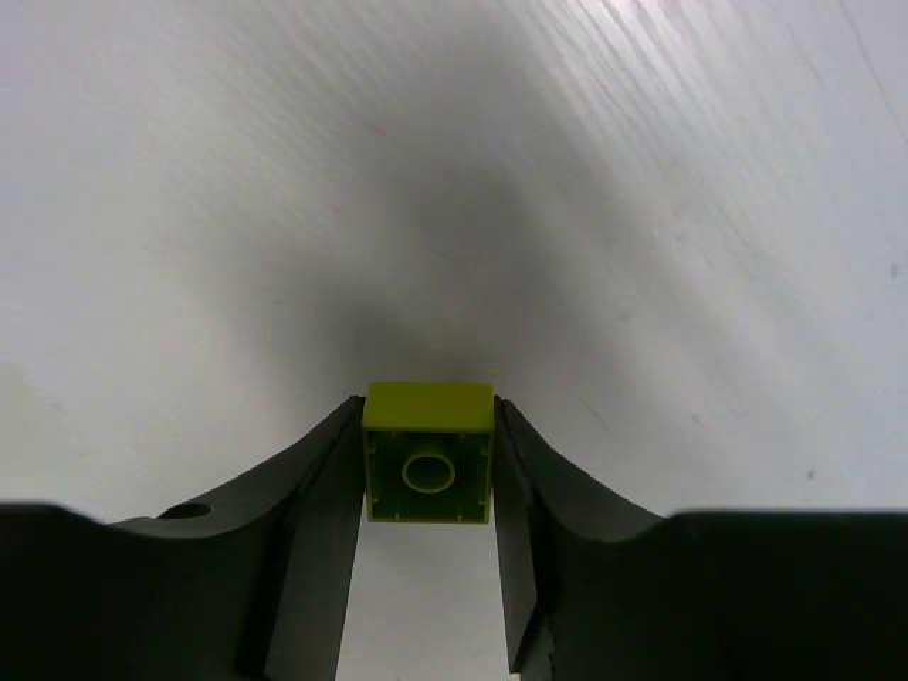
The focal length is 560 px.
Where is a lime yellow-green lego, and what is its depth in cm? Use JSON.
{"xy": [427, 432], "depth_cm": 13.7}
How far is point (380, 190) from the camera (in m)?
0.130
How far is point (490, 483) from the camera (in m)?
0.138
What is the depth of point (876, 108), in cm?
11.6
